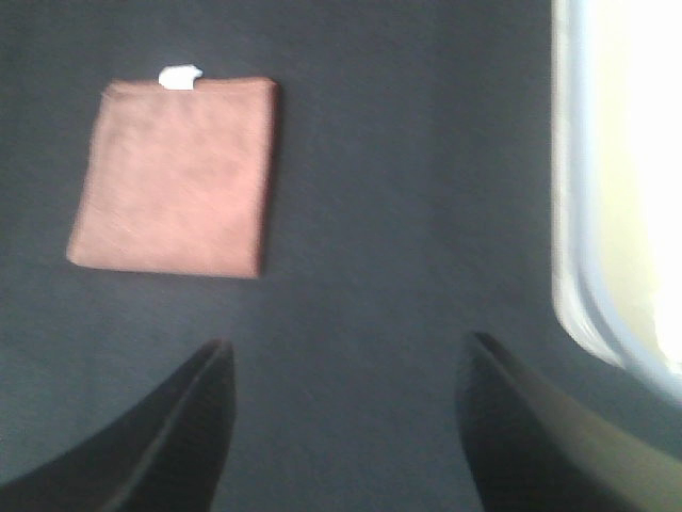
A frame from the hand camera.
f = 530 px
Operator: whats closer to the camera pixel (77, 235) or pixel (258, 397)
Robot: Pixel (258, 397)
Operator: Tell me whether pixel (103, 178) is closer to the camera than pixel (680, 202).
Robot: No
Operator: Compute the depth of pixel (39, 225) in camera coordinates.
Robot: 19.5in
